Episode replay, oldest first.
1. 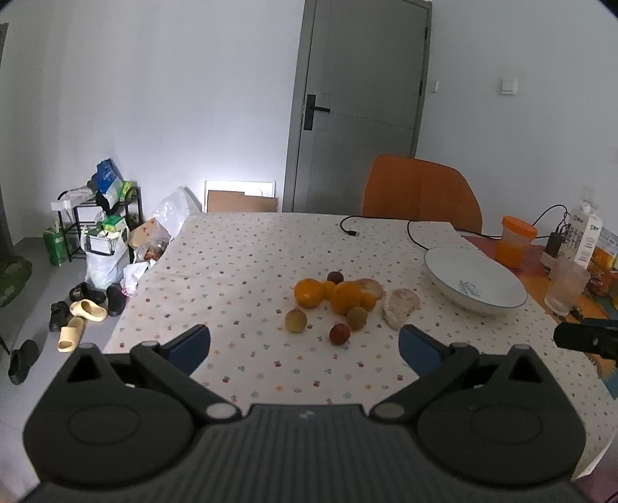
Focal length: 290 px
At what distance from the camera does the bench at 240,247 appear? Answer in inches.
20 in
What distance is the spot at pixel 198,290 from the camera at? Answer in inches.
15 in
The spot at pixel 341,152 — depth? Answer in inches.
71 in
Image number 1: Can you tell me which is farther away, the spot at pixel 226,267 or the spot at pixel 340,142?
The spot at pixel 340,142
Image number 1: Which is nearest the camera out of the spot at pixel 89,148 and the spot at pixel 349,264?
The spot at pixel 349,264
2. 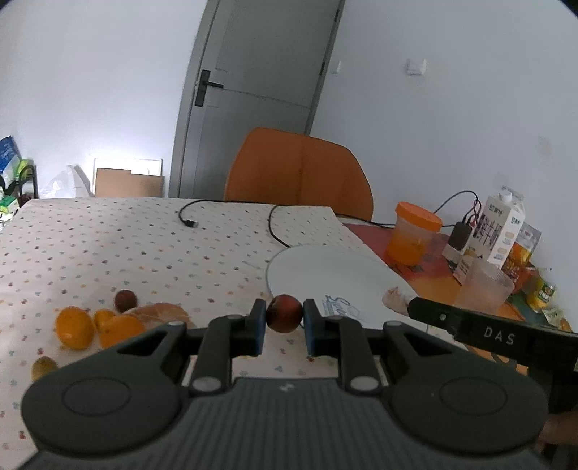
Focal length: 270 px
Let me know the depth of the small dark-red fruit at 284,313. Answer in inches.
6 in
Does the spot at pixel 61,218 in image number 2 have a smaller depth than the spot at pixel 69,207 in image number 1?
Yes
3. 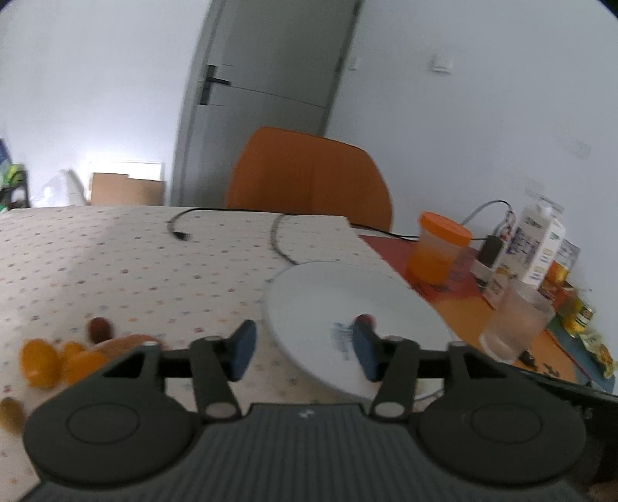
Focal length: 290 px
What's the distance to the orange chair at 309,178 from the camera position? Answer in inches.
31 in
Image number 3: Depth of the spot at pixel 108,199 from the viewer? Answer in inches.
52 in
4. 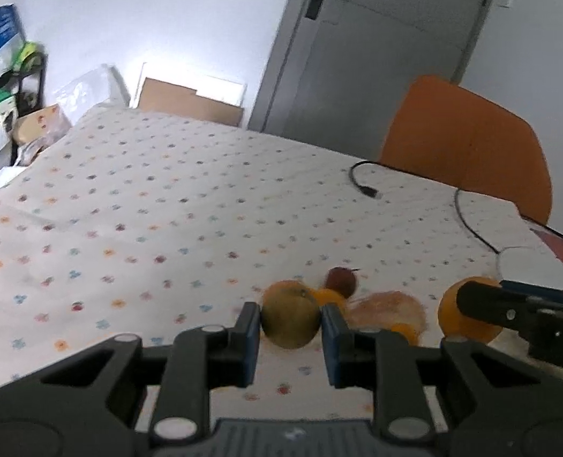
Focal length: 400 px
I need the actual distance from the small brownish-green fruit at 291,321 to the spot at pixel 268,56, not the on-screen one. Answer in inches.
65 in
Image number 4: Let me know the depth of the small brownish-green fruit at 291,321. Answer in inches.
6 in
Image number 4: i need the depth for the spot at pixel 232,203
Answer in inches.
15 in
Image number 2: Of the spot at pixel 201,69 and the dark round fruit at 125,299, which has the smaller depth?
The dark round fruit at 125,299
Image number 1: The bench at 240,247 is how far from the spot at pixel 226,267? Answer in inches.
3 in
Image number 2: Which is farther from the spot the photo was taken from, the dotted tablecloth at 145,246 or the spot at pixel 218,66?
The spot at pixel 218,66
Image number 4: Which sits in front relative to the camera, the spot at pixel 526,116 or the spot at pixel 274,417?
The spot at pixel 274,417
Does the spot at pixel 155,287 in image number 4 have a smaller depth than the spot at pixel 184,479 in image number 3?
No
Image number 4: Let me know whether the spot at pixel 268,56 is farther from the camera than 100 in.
No
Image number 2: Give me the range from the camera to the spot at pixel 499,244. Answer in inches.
16 in
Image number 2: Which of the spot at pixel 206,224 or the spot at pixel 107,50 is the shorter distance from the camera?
The spot at pixel 206,224
